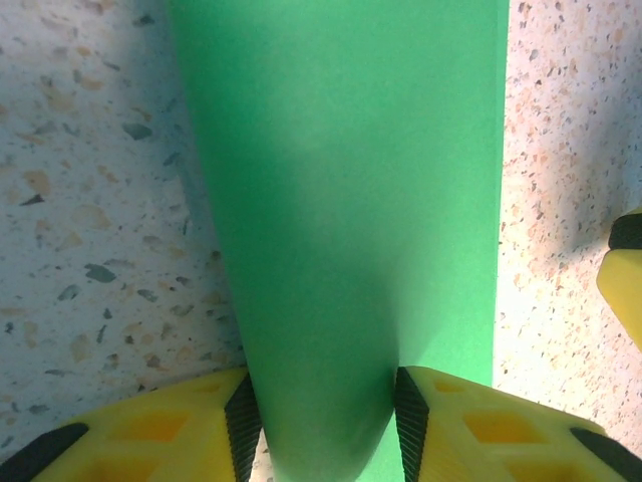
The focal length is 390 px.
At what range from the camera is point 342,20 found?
0.070 m

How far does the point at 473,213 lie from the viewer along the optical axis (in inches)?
4.14

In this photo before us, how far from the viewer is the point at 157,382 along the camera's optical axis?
8.1 centimetres

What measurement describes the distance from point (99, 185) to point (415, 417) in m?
0.073

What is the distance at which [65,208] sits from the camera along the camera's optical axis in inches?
2.58

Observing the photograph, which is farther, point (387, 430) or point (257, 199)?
point (387, 430)

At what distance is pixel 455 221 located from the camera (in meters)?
0.101

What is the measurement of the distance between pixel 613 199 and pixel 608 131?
0.095 feet

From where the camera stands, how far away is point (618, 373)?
0.644ft

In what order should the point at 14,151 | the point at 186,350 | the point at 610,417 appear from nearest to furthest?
the point at 14,151
the point at 186,350
the point at 610,417

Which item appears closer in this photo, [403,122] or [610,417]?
[403,122]

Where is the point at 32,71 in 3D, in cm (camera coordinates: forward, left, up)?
(5.9, 4.4, 2.6)

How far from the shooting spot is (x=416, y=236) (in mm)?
93

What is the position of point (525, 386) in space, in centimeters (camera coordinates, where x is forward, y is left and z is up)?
(15.4, -8.1, -5.8)

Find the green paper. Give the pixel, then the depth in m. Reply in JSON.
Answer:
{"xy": [351, 201], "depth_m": 0.080}

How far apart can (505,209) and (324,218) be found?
71mm

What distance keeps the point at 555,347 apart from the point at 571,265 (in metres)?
0.036

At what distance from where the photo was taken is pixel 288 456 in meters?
0.091
